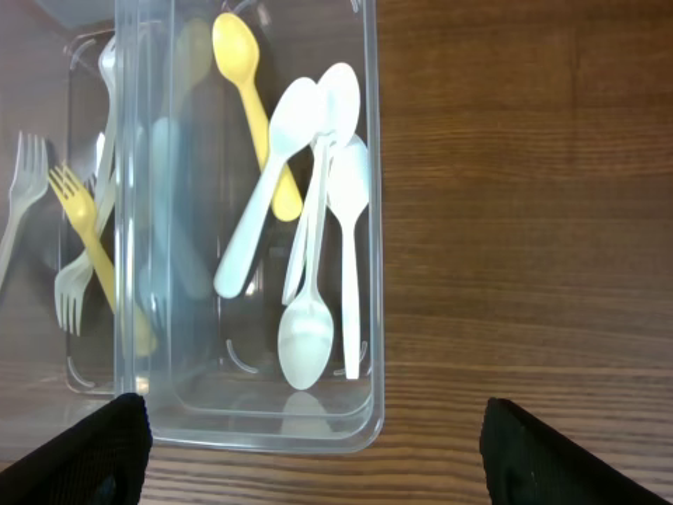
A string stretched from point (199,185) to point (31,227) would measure 6.0 inches.
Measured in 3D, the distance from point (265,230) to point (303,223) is 1.3 inches.
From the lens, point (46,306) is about 13.8 inches away.
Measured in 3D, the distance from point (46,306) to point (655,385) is 16.9 inches.
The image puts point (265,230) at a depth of 12.7 inches.
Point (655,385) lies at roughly 11.0 inches from the camera.
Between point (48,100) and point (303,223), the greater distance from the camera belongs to point (48,100).
